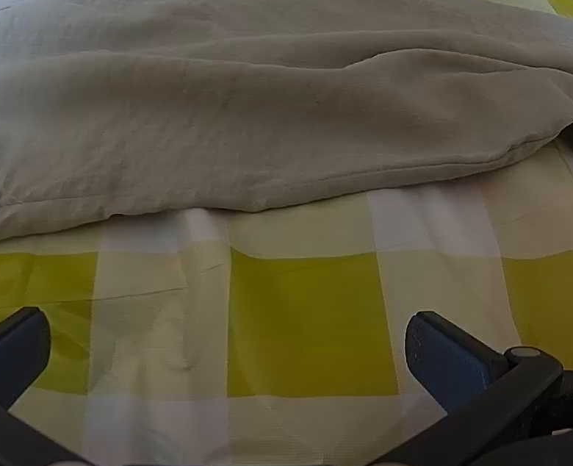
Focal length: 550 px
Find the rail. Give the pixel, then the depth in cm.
The camera can't see the rail from here.
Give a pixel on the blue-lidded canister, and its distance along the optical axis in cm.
No blue-lidded canister in view, so I can't say.
